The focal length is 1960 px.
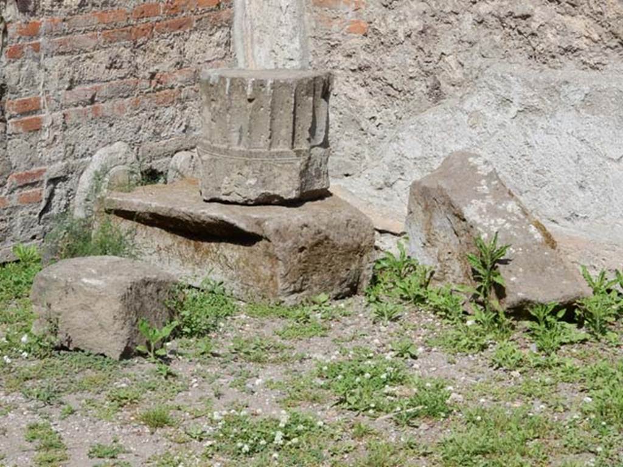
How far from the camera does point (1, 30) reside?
32.8 feet

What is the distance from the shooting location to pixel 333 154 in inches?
455

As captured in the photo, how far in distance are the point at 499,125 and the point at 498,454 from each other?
11.0 feet

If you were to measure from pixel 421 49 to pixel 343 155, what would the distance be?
38.6 inches

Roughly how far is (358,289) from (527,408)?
242 cm

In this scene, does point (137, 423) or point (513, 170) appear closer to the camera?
point (137, 423)

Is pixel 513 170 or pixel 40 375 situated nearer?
pixel 40 375

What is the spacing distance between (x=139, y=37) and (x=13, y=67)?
3.66 feet

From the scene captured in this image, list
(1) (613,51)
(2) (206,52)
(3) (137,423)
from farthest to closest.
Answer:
(2) (206,52), (1) (613,51), (3) (137,423)

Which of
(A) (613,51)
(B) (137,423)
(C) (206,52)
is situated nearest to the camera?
(B) (137,423)

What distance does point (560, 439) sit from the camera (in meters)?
7.46

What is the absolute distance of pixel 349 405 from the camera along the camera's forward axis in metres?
7.97

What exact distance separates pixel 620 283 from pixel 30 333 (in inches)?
112

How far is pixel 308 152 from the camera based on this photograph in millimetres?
10128

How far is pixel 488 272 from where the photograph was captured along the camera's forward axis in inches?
366

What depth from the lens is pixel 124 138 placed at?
11151 mm

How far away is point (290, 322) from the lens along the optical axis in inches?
376

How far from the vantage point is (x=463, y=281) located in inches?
385

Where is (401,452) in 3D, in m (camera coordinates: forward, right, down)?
(7.33, 0.34, 0.82)

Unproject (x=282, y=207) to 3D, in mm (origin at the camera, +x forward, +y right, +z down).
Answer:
(10038, -148, -132)

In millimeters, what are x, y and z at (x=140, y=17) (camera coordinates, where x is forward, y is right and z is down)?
(11016, -958, -1211)

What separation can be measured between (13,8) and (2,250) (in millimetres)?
1292
